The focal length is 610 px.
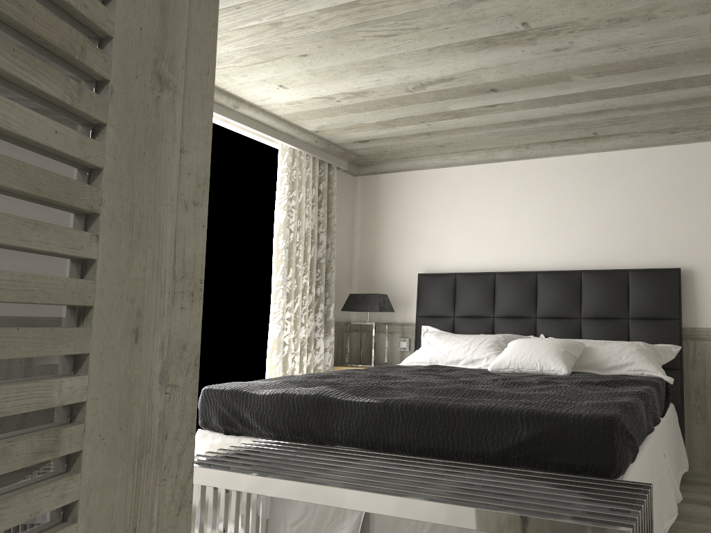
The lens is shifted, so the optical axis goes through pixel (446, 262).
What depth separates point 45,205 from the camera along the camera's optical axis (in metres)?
0.79

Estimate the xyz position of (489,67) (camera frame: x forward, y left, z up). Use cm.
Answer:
(392, -28, 126)

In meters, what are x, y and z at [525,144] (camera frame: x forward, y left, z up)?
(5.57, -0.72, 1.08)

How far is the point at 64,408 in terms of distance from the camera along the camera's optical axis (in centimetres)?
83

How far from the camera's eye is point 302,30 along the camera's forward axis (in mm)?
3466

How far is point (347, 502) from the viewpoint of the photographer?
2108mm

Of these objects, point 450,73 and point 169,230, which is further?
point 450,73

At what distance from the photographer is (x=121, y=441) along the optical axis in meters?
0.92

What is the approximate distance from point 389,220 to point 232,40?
2889 mm

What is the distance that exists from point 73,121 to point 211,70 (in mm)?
388

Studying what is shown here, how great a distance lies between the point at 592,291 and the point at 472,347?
3.76ft

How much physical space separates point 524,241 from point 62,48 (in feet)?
16.4

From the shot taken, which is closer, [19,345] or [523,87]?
[19,345]

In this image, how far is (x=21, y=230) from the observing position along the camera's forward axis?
72cm

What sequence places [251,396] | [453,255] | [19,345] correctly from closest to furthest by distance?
[19,345], [251,396], [453,255]

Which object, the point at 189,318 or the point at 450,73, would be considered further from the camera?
the point at 450,73

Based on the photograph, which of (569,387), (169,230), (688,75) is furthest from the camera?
(688,75)

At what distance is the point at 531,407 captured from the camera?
2.62 meters

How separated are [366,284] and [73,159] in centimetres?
550

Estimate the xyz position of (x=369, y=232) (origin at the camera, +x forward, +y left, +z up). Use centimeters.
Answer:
(635, 81, 31)

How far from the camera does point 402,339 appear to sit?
6.03 m

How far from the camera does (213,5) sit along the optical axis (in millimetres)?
1190

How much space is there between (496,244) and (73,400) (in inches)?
199
